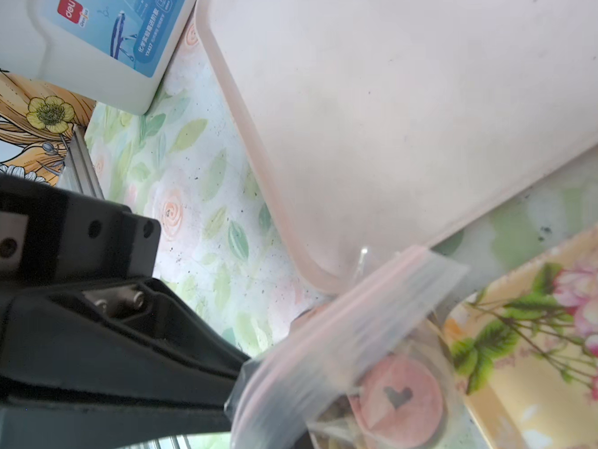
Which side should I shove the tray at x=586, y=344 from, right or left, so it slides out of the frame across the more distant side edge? Right
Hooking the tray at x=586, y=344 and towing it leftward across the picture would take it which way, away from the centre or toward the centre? Toward the centre
